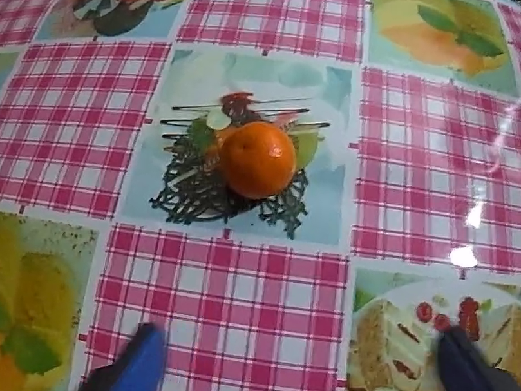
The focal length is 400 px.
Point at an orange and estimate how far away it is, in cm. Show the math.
Pixel: (256, 156)
Opposite edges: (242, 126), (274, 194)
Apparent size = √((274 - 242)² + (194 - 126)²) = 75 px
Actual size ≈ 3.5 cm
Depth = focal length × actual size / apparent size = 400 × 3.5 / 75 = 18.7 cm
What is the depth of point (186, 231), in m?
0.191
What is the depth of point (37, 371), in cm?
15.9
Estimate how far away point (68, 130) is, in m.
0.206
